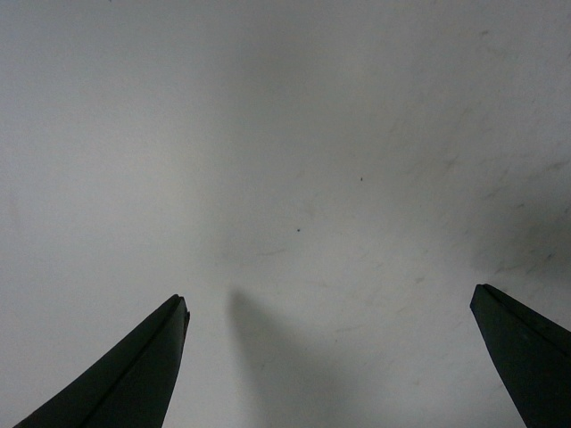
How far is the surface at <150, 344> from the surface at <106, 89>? 0.077 metres.
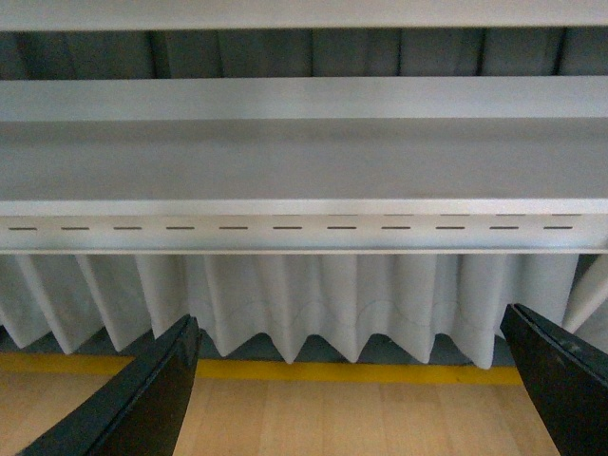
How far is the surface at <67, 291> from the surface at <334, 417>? 0.627 metres.
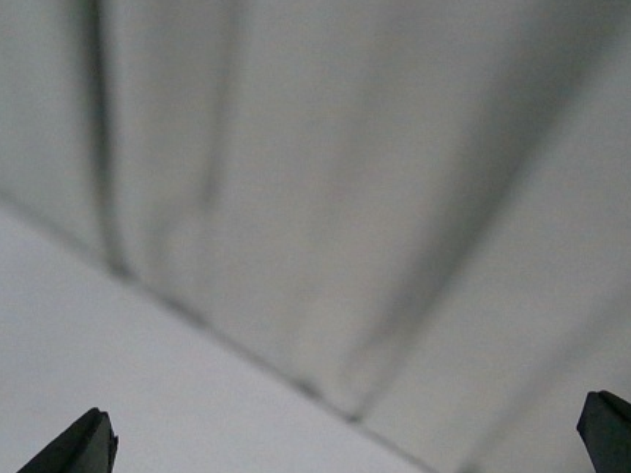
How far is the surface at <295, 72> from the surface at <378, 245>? 0.097 metres.
